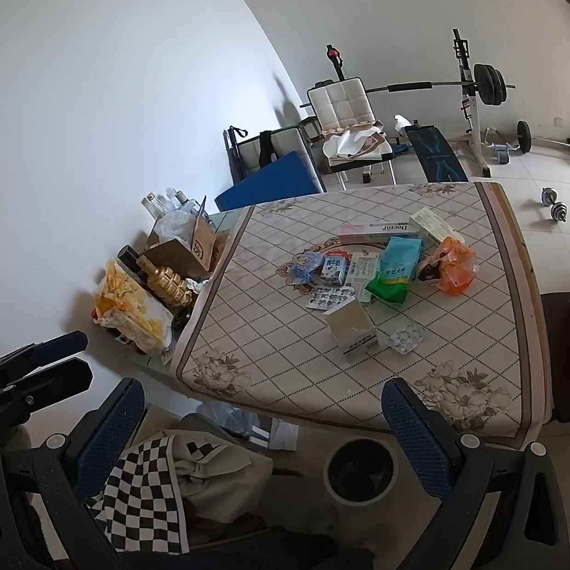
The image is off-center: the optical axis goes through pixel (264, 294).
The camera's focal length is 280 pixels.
> Estimate the camera-relative 3D coordinates of the gold bottle. Units: inches. Axes: x right, y down, z forward.
(-10.8, -1.7, 30.8)
